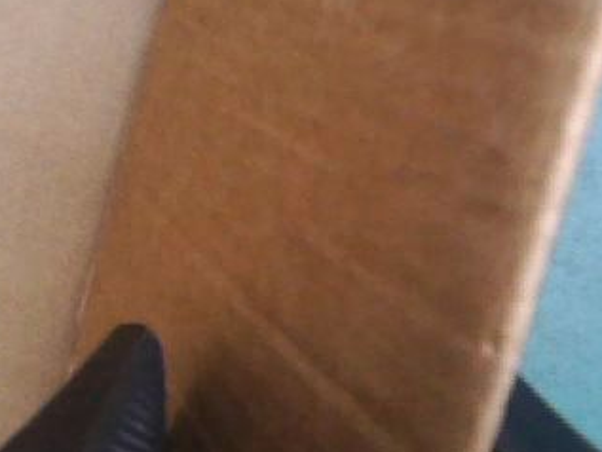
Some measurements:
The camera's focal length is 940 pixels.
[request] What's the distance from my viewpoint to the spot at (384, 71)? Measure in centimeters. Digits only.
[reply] 9.6
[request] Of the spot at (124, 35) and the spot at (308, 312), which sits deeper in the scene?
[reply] spot at (124, 35)
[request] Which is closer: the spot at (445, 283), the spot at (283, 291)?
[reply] spot at (445, 283)
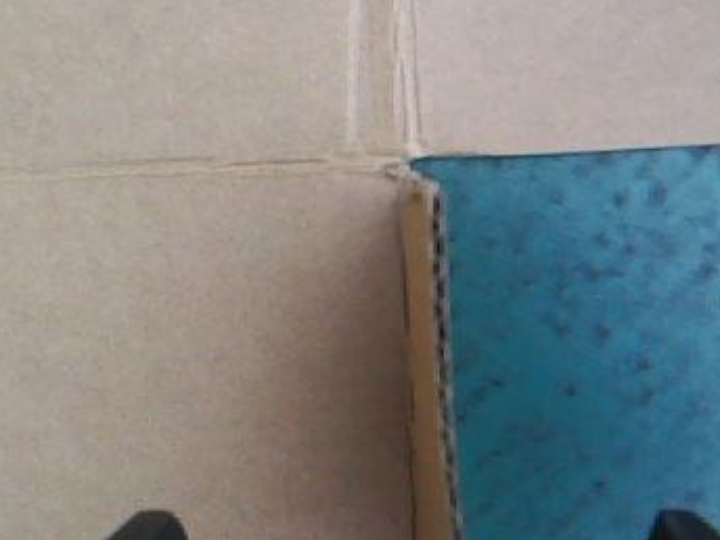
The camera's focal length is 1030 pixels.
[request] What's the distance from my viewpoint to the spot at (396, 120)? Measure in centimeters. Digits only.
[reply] 19.2
